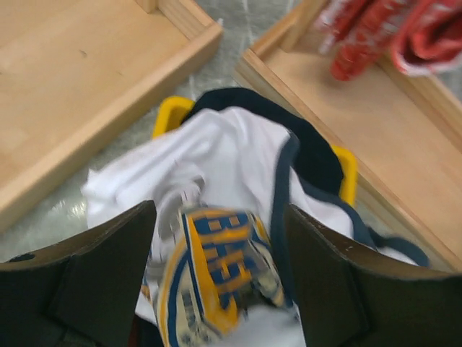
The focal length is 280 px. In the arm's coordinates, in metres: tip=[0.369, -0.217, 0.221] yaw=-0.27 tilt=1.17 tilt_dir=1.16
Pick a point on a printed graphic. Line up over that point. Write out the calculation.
Printed graphic: at (216, 267)
Where the gripper would land: (200, 217)
Error right in the image ~ 0.012 m
Error up in the image ~ -0.031 m
Image right, in the arm's axes = (cos(yaw), sin(yaw)) = (cos(-0.27), sin(-0.27)) = (0.964, -0.267)
Image up, in the arm's axes = (-sin(yaw), cos(yaw)) = (0.267, 0.964)
Move = error right * image right + error up * image up = 0.012 * (0.964, -0.267) + (-0.031) * (0.267, 0.964) = (0.003, -0.033) m
Target = tip + move = (0.369, -0.217) + (0.003, -0.033) = (0.372, -0.250) m
Length of the move = sqrt(0.003**2 + (-0.033)**2) = 0.033 m
Lined up to begin with (within 0.02 m)? 0.033 >= 0.02, so no
